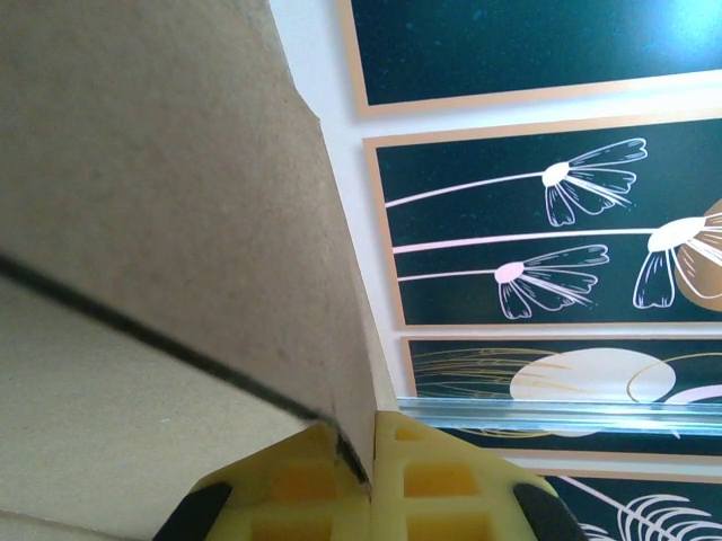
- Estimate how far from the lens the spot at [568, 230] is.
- about 47.3 centimeters
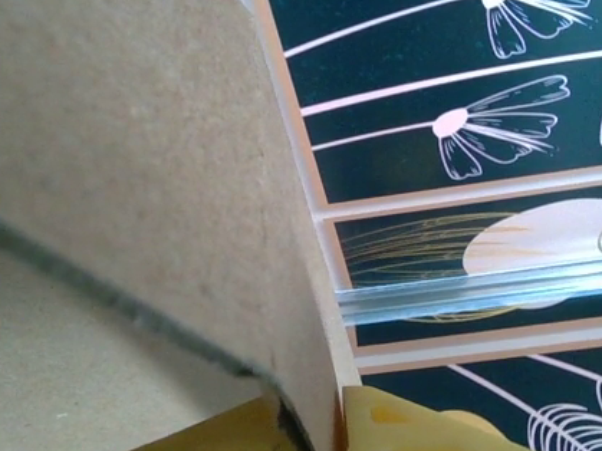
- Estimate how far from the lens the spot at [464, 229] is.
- about 71.6 centimeters
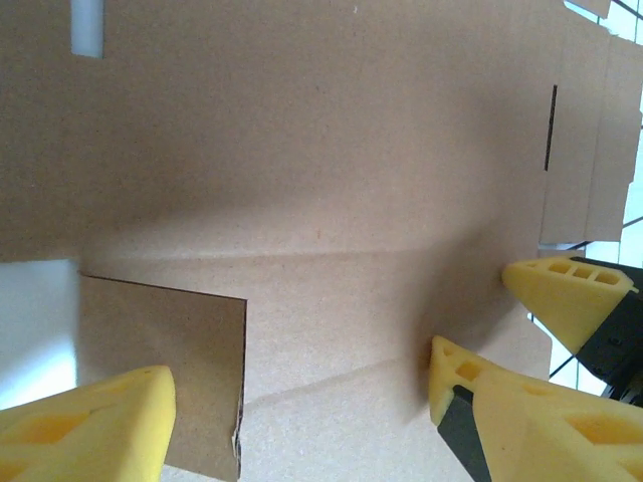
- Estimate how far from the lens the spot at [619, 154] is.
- about 37.0 centimeters
